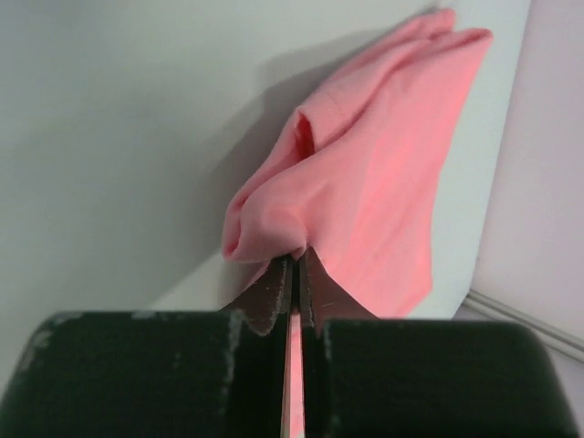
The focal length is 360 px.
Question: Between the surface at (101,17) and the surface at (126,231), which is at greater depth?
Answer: The farther one is the surface at (126,231).

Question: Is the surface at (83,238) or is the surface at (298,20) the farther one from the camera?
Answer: The surface at (298,20), by depth.

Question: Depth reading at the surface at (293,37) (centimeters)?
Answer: Maybe 16.2 centimeters.

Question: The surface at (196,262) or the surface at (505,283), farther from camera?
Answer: The surface at (505,283) lies farther out.

